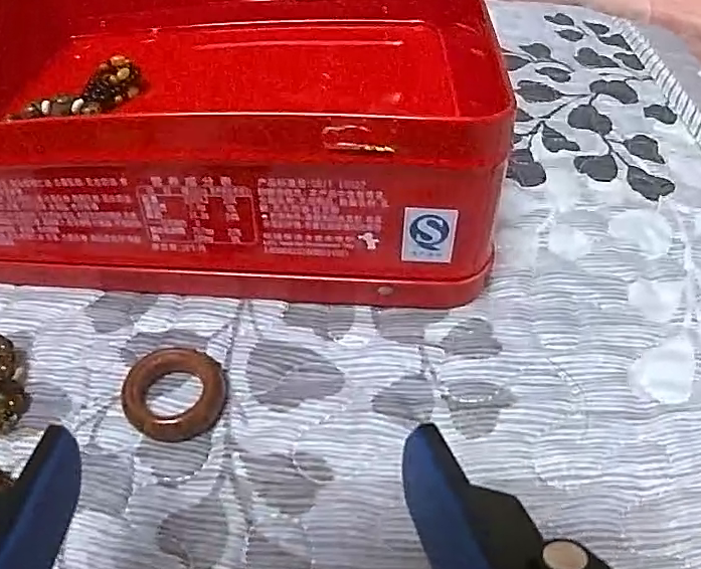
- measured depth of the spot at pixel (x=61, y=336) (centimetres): 18.5
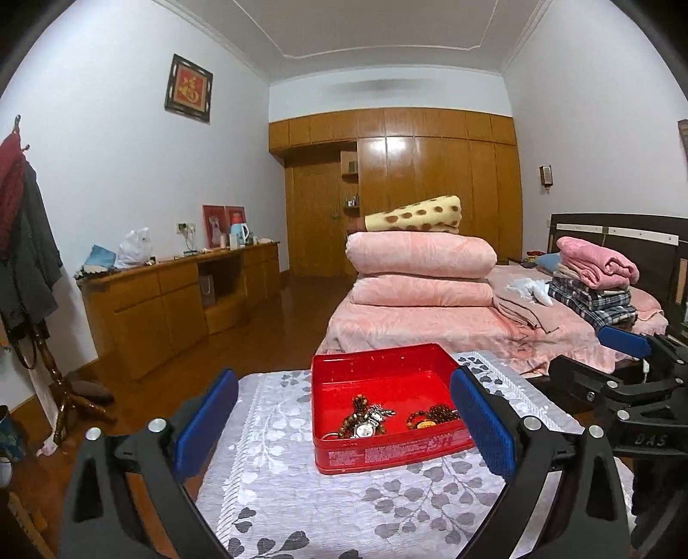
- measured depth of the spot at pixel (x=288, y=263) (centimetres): 420.8
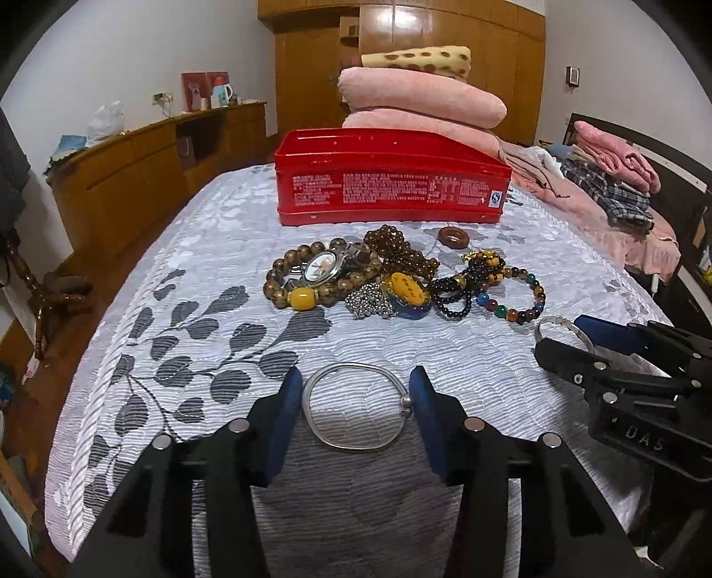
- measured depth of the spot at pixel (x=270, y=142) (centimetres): 303.8
